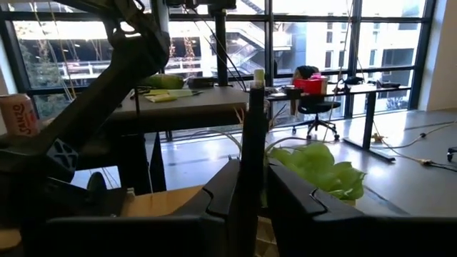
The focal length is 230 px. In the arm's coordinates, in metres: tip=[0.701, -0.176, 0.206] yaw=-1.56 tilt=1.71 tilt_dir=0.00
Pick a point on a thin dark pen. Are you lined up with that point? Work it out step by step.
Thin dark pen: at (251, 143)
Spot straight below the gripper: (255, 168)
Offset right in the image ≈ -0.002 m
Offset up in the image ≈ -0.004 m
Image right, in the arm's axes = (cos(yaw), sin(yaw)) = (cos(-1.56), sin(-1.56)) = (0.011, -1.000)
Image up, in the arm's axes = (-sin(yaw), cos(yaw)) = (1.000, 0.011)
Move = offset right × image right + offset up × image up = -0.002 × (0.011, -1.000) + (-0.004) × (1.000, 0.011) = (-0.004, 0.002) m
Goal = tip + move = (0.701, -0.176) + (-0.004, 0.002) = (0.697, -0.174) m
Length of the move = √((-0.004)² + 0.002²) = 0.004 m
Lined up (within 0.02 m)? 0.004 < 0.02, so yes
